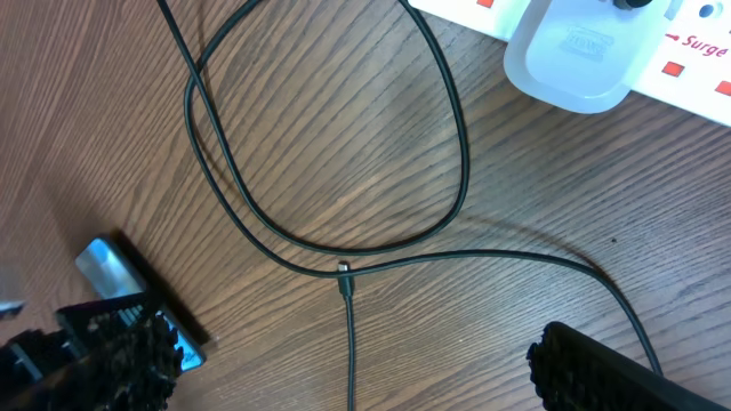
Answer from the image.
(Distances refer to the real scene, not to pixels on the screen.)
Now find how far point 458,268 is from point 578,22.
16.6 centimeters
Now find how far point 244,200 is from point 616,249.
25.6 centimeters
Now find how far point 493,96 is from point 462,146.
3.3 centimeters
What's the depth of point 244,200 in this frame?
29.2 centimeters
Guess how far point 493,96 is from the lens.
20.7 centimeters
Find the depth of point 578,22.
13.4 centimeters
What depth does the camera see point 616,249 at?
21.9 centimeters
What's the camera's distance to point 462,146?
21.9 centimeters
